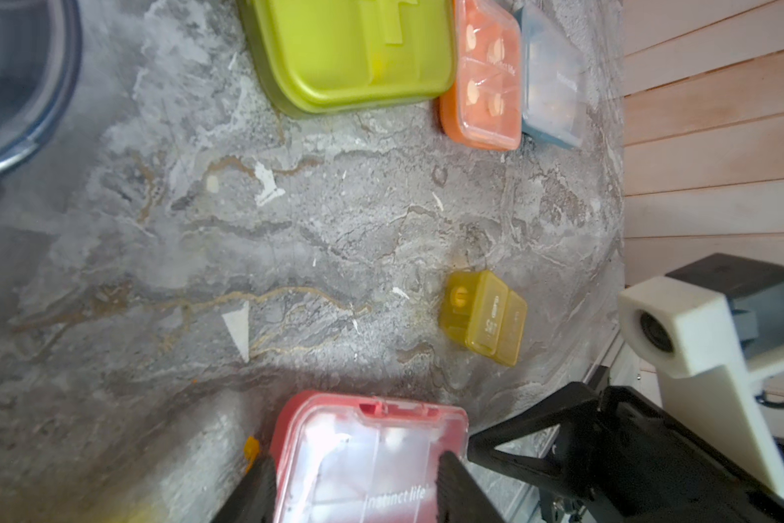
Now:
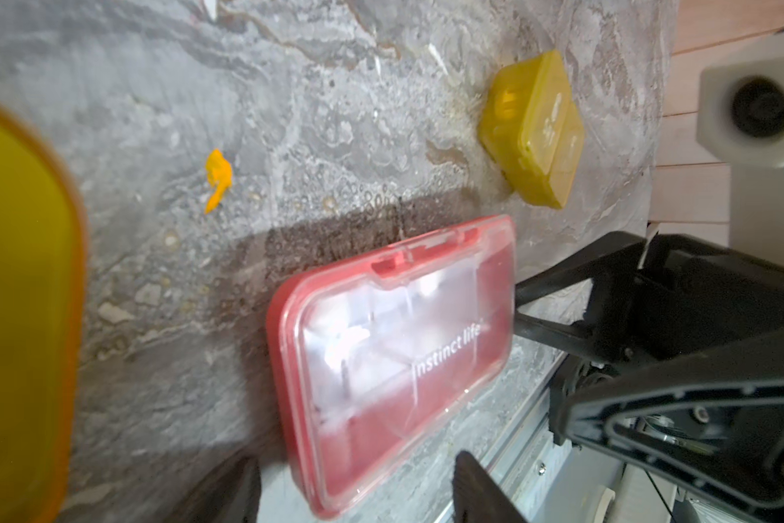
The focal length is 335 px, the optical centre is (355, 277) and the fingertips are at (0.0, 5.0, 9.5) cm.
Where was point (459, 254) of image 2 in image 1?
[421, 423]
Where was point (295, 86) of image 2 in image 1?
[298, 371]
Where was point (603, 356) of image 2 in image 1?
[572, 492]
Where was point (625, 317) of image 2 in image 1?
[589, 458]
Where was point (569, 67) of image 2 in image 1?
[517, 229]
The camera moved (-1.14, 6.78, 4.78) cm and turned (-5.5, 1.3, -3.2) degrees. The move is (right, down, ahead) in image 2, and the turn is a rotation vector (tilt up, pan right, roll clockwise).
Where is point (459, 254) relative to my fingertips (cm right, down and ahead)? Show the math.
In image 1: (421, 423)
Lens distortion: small, but non-square pixels can throw off triangulation
Estimated depth ~ 11.6 cm
Right of the camera = (x - centre x) * depth / focal length = (459 - 355) * 11.6 / 335 = 3.6 cm
Down from the camera = (y - centre y) * depth / focal length = (254 - 277) * 11.6 / 335 = -0.8 cm
Offset = (right, down, depth) - fingertips = (3.6, -0.8, 11.6) - (0.0, 5.0, 9.5) = (3.6, -5.8, 2.1) cm
Would closing now pinch that exact spot? no
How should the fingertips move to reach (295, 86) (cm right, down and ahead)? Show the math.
In image 1: (298, 371)
Lens distortion: small, but non-square pixels can throw off triangulation
Estimated depth ~ 8.8 cm
Right of the camera ~ -1.6 cm
Down from the camera ~ -4.7 cm
Offset = (right, down, depth) - fingertips = (-1.6, -4.7, 8.8) - (0.0, 5.0, 9.5) = (-1.6, -9.7, -0.7) cm
Would closing now pinch that exact spot? no
